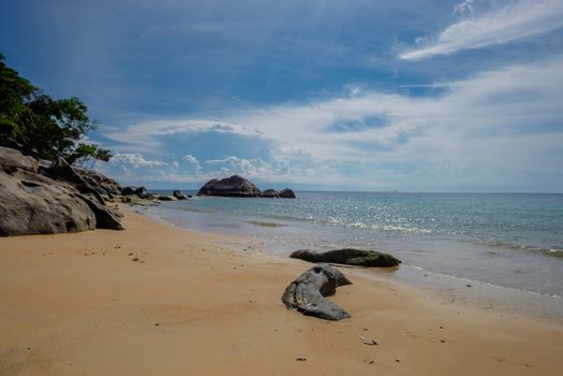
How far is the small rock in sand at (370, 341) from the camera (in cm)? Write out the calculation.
Endpoints: (360, 340), (378, 343)
Actual size ~ 23.6 cm
Size in pixels = sqrt((378 - 360)**2 + (343 - 340)**2) = 18 px
Focal length ~ 350 px
Depth = focal length * actual size / size in pixels = 350 * 23.6 / 18 = 458.9 cm
